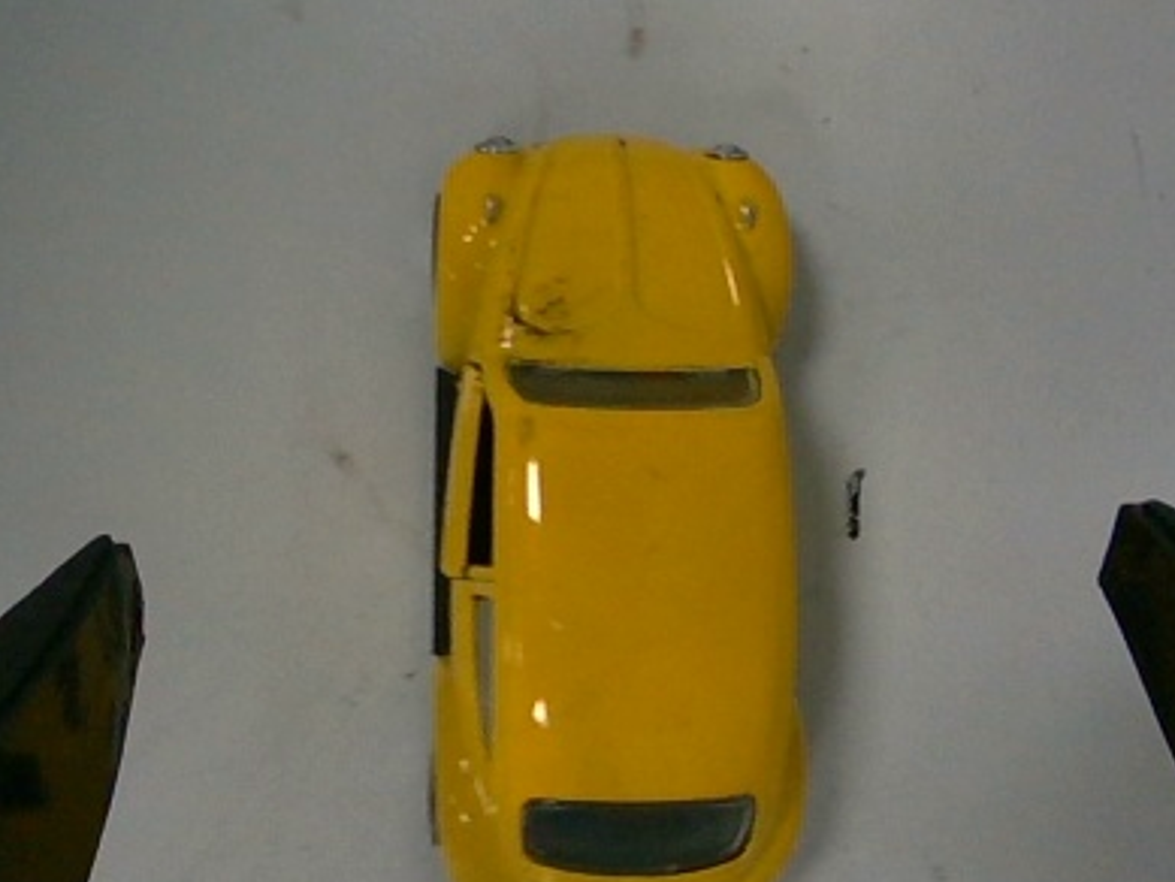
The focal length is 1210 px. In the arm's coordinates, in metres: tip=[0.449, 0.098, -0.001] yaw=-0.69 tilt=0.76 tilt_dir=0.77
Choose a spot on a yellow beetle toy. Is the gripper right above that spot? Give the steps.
Yellow beetle toy: pixel (623, 566)
Where the gripper would land: (512, 550)
Offset right in the image ≈ 0.013 m
Offset up in the image ≈ -0.001 m
Image right, in the arm's axes = (cos(yaw), sin(yaw)) = (cos(-0.69), sin(-0.69)) = (0.771, -0.637)
Image up, in the arm's axes = (-sin(yaw), cos(yaw)) = (0.637, 0.771)
Move = offset right × image right + offset up × image up = 0.013 × (0.771, -0.637) + (-0.001) × (0.637, 0.771) = (0.009, -0.009) m
Goal = tip + move = (0.449, 0.098) + (0.009, -0.009) = (0.458, 0.089) m
Length of the move = √(0.009² + (-0.009)²) = 0.013 m
Lined up (within 0.02 m)? 0.013 < 0.02, so yes
